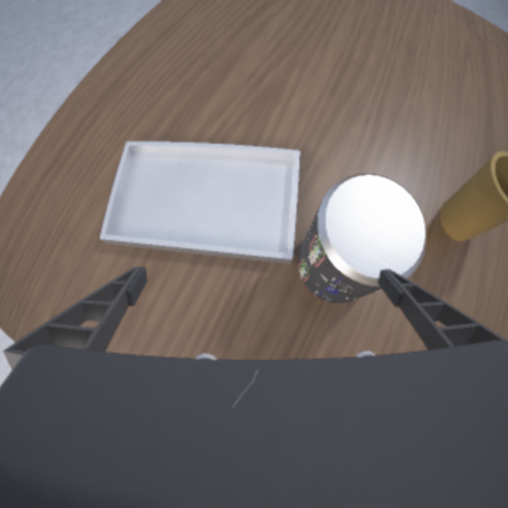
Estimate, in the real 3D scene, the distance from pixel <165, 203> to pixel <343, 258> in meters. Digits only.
0.192
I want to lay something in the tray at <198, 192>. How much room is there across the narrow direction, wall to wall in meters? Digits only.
0.100
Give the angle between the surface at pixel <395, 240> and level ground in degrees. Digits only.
0
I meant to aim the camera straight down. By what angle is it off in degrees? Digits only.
14
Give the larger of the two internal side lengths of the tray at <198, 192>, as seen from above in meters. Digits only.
0.172
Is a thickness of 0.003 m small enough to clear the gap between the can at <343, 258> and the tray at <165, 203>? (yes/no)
Yes
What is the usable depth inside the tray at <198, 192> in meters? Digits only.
0.013
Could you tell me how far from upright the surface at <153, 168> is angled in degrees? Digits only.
90
